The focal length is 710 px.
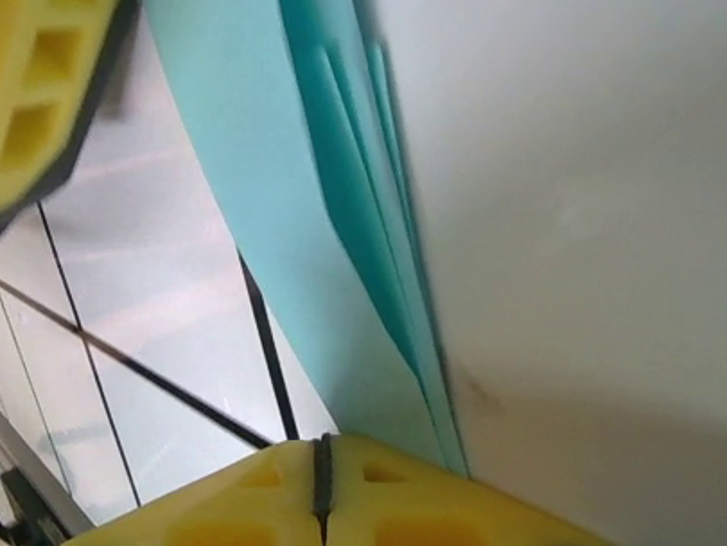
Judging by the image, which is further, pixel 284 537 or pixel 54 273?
pixel 54 273

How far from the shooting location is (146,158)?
0.114 meters

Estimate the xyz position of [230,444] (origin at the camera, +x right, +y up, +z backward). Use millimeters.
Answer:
(-25, -32, -133)

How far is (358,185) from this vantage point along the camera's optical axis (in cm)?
7.4

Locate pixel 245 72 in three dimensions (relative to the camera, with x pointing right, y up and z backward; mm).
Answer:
(-14, 23, -80)

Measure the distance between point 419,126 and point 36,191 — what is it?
0.063 metres

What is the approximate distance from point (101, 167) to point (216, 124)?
0.173 feet

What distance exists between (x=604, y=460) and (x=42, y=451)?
0.312 metres

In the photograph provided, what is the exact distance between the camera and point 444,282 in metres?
0.072

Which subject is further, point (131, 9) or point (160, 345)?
point (160, 345)

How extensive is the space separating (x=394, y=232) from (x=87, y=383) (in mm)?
160

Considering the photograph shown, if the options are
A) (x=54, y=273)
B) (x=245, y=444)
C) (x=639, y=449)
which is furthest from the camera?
(x=54, y=273)

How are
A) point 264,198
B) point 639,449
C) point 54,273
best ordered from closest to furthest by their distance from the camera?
point 639,449
point 264,198
point 54,273

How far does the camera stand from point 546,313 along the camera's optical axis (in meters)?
0.064

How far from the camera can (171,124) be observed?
103mm

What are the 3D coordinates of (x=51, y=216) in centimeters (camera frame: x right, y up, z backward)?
(-7.8, 1.4, -17.2)

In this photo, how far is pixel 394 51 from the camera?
0.211ft

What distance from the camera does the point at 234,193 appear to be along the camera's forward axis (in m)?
0.093

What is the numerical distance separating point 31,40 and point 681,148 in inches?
2.70

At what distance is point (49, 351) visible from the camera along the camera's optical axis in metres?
0.231

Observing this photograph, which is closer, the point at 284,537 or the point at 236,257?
the point at 284,537

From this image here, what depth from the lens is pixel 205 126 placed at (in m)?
0.091

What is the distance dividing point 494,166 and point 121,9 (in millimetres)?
59
